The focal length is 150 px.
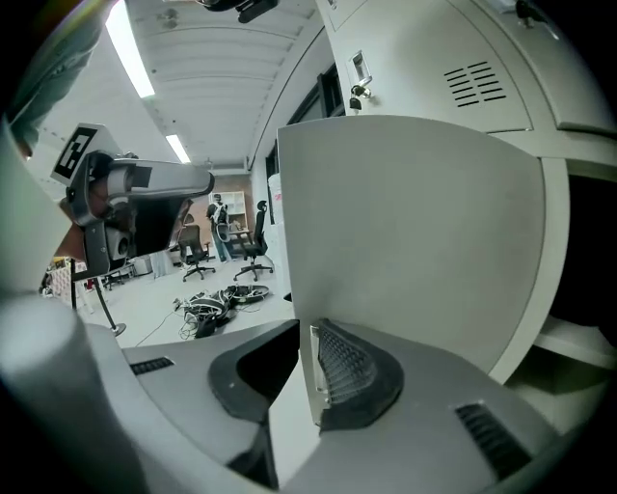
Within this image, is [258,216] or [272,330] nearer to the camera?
[272,330]

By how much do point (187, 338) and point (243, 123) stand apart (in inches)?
134.39

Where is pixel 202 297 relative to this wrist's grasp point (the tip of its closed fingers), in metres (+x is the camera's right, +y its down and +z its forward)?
(-0.966, 0.386, 1.041)

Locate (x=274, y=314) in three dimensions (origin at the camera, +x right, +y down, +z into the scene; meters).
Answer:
(-0.328, 0.614, 1.323)

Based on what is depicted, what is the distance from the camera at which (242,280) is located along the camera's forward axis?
86.28 inches

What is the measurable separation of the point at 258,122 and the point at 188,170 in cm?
323.9

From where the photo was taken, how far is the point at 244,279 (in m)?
2.232

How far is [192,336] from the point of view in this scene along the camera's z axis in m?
0.942

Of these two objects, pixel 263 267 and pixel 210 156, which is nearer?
pixel 263 267

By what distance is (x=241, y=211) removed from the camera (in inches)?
158.11

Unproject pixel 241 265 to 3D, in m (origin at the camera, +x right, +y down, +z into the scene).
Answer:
(-1.393, 0.327, 2.883)

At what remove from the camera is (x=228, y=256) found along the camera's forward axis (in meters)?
3.442

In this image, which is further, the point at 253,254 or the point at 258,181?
the point at 258,181

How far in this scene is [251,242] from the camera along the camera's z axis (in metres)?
2.538

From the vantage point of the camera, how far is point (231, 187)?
12.527ft

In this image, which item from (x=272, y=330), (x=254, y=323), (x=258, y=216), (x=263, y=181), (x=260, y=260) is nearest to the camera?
(x=272, y=330)

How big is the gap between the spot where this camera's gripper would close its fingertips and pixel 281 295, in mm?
1598

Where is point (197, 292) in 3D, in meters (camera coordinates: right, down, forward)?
(-1.597, 0.613, 1.765)

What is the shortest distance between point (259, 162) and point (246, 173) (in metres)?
0.879

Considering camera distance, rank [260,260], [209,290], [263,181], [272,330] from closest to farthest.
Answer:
1. [272,330]
2. [209,290]
3. [260,260]
4. [263,181]

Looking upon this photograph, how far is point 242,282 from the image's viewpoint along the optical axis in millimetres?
2124

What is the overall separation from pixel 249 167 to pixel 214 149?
3.813ft

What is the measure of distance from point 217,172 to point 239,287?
369.1 cm

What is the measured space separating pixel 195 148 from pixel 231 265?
9.565ft

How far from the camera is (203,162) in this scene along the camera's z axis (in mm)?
3241

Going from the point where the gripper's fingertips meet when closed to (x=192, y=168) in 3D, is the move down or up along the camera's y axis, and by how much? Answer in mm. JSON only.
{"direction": "up", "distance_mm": 134}
